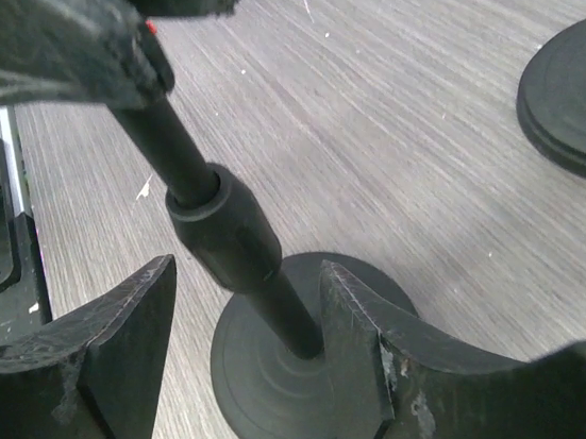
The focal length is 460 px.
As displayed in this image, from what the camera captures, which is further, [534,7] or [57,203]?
[57,203]

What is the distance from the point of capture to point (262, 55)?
37.9cm

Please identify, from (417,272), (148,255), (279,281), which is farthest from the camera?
(148,255)

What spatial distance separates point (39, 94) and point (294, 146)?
0.253 m

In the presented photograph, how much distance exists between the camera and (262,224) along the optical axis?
0.403 ft

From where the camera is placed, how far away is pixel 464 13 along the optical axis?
330 mm

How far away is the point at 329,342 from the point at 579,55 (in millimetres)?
235

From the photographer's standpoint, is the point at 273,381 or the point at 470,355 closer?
the point at 470,355

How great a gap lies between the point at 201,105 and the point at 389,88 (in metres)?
0.151

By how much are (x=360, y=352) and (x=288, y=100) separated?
0.278 m

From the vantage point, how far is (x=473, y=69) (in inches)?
11.92

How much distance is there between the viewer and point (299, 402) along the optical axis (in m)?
0.218

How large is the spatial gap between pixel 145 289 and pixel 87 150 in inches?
13.08

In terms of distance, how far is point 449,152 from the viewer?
27.7 cm

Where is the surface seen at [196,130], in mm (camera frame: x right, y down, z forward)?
(-78, -71, 360)

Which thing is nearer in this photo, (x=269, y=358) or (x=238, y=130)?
(x=269, y=358)

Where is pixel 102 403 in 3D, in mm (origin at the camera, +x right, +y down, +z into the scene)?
(-32, 31, 75)

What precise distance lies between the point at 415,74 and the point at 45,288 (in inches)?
12.11

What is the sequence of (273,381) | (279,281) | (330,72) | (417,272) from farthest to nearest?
(330,72), (417,272), (273,381), (279,281)

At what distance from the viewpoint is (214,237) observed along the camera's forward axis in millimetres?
112

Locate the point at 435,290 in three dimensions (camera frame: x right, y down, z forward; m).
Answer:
(0.071, 0.036, 0.240)

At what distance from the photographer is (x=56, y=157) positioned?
40.4 cm

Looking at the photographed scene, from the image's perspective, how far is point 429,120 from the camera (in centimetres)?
29.4
